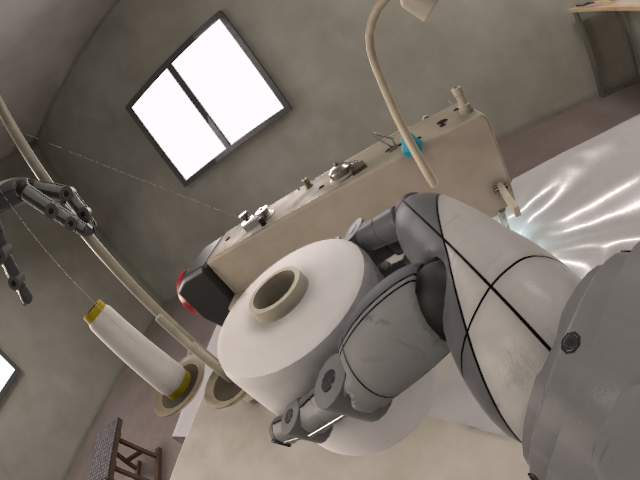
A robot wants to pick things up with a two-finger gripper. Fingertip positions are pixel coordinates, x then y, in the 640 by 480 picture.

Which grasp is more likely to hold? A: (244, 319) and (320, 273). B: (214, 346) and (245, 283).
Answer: A

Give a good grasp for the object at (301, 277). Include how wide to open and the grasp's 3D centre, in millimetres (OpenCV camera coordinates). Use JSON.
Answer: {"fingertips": [[241, 331], [319, 261]], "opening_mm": 56, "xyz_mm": [-21, 30, 164]}

